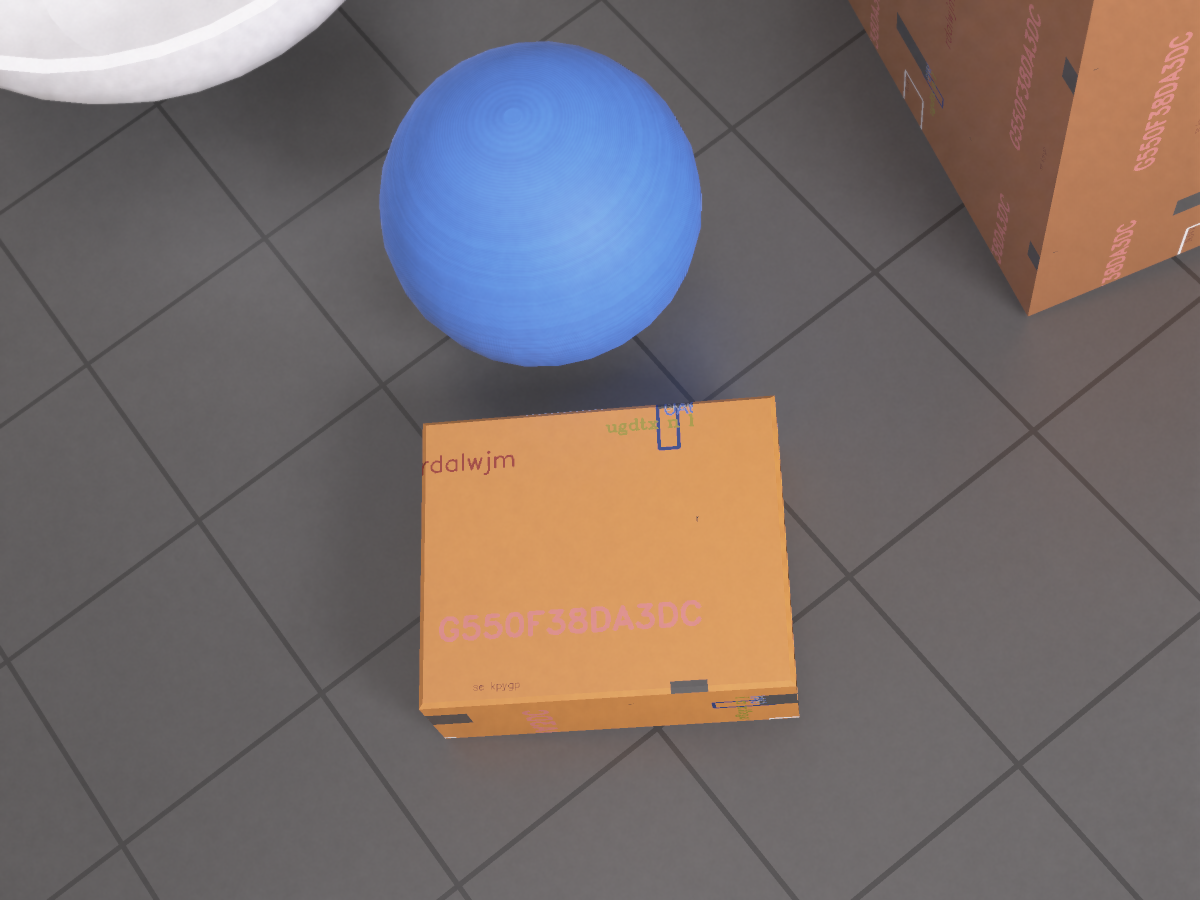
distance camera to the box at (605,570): 28.5 cm
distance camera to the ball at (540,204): 27.8 cm
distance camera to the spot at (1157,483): 30.1 cm
